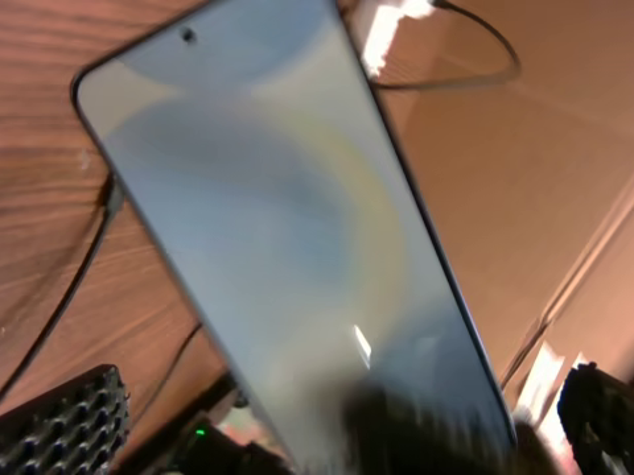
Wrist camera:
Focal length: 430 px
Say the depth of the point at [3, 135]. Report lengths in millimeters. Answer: I'd estimate 192 millimeters.
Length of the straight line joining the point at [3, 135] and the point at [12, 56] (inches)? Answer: About 1.4 inches.
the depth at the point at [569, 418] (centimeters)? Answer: Around 8.5 centimeters.
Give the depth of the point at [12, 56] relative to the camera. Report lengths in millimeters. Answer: Depth: 180 millimeters.
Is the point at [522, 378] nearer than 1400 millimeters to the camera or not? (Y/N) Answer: Y
